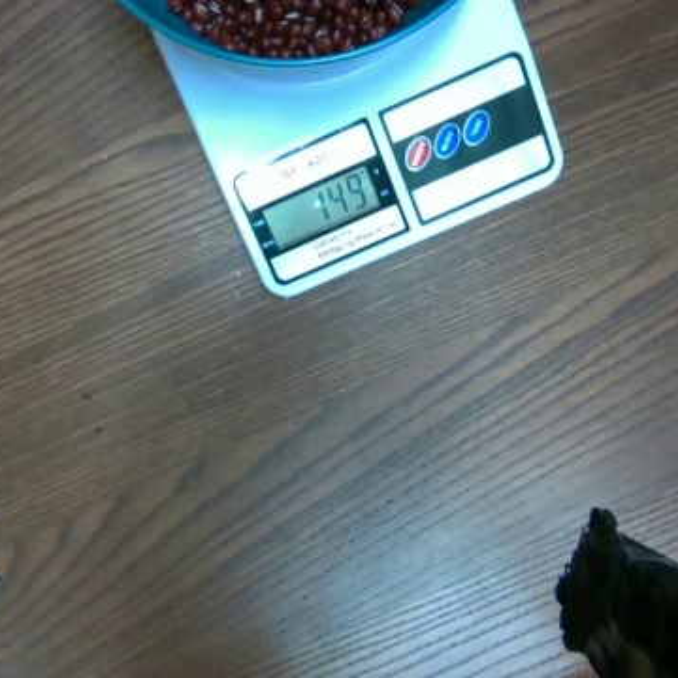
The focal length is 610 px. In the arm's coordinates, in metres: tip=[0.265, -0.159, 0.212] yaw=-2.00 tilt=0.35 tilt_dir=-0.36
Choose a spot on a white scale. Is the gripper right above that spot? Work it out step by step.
White scale: pixel (373, 147)
Where the gripper would land: (299, 362)
Offset right in the image ≈ 0.033 m
Offset up in the image ≈ 0.103 m
Image right, in the arm's axes = (cos(yaw), sin(yaw)) = (cos(-2.00), sin(-2.00)) = (-0.416, -0.909)
Image up, in the arm's axes = (-sin(yaw), cos(yaw)) = (0.909, -0.416)
Move = offset right · image right + offset up · image up = 0.033 · (-0.416, -0.909) + 0.103 · (0.909, -0.416) = (0.080, -0.073) m
Target = tip + move = (0.265, -0.159) + (0.080, -0.073) = (0.345, -0.232) m
Distance to move = √(0.080² + (-0.073)²) = 0.108 m
Lined up (within 0.02 m)? 0.108 ≥ 0.02, so no
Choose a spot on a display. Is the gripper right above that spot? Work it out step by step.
Display: pixel (339, 198)
Where the gripper would land: (299, 362)
Offset right in the image ≈ 0.018 m
Offset up in the image ≈ 0.081 m
Image right, in the arm's axes = (cos(yaw), sin(yaw)) = (cos(-2.00), sin(-2.00)) = (-0.416, -0.909)
Image up, in the arm's axes = (-sin(yaw), cos(yaw)) = (0.909, -0.416)
Move = offset right · image right + offset up · image up = 0.018 · (-0.416, -0.909) + 0.081 · (0.909, -0.416) = (0.066, -0.050) m
Target = tip + move = (0.265, -0.159) + (0.066, -0.050) = (0.331, -0.209) m
Distance to move = √(0.066² + (-0.050)²) = 0.083 m
Lined up (within 0.02 m)? 0.083 ≥ 0.02, so no
